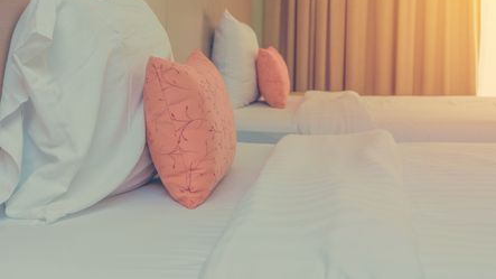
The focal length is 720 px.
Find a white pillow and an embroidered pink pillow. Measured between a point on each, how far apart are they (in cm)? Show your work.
White pillow: pixel (236, 59), depth ≈ 326.4 cm
Embroidered pink pillow: pixel (188, 127), depth ≈ 197.6 cm
Difference in the image plane ≈ 22.7 cm
Depth difference = 326.4 - 197.6 = 128.8 cm
Total distance = √(difference in the image plane² + depth difference²) = √(22.7² + 128.8²) = 130.8 cm
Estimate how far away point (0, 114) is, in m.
1.841
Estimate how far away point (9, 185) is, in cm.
184.2
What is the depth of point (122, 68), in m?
2.023
